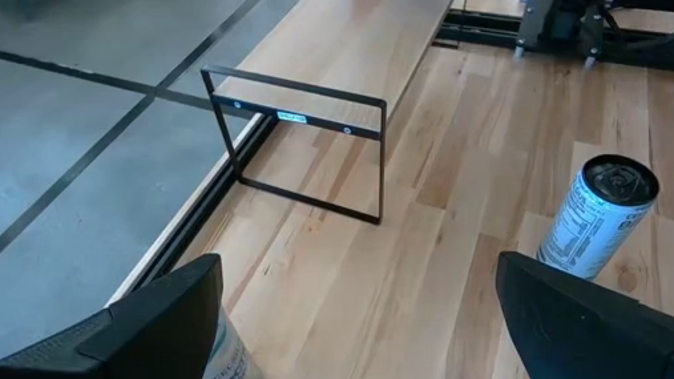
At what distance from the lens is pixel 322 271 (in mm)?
482

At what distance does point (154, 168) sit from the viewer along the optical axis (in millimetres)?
1805

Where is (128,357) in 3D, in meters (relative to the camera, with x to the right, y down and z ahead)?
(-0.032, 0.026, 0.064)

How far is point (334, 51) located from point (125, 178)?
1.55m

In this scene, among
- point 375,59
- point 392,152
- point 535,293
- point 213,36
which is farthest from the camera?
point 213,36

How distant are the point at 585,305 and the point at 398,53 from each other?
0.46 meters

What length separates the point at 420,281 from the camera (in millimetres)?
468

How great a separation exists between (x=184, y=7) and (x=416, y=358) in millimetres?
2886

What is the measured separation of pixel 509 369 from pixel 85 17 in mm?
3205

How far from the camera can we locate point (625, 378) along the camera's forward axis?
67 millimetres

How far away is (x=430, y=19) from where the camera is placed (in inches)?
21.23

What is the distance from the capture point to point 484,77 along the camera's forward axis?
2.279ft

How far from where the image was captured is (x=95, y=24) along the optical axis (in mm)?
2675

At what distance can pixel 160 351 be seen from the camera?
0.241 ft

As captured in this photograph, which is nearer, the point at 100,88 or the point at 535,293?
the point at 535,293

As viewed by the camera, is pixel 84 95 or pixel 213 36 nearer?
pixel 84 95

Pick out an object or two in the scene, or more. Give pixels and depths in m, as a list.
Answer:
- tall slim can (596, 214): 0.347 m

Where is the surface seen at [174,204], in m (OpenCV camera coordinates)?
(-0.636, 0.057, 1.662)
